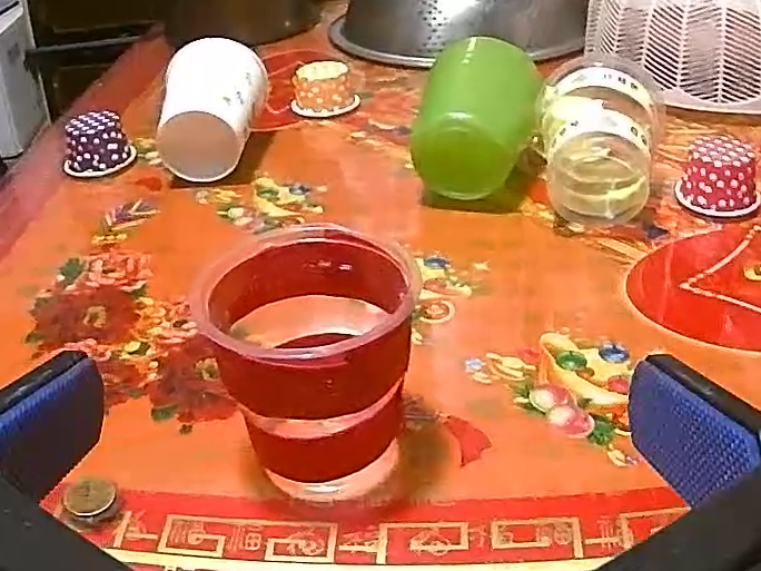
Input: Suppose the white paper cup at 209,109 slid a tiny bit right within the picture. Would its on-screen distance from the green cup at 474,116 grow?
Output: No.
Input: In a horizontally mirrored copy of this shot, the white paper cup at 209,109 sits on which side of the green cup at 474,116, left or right?
Output: Right.
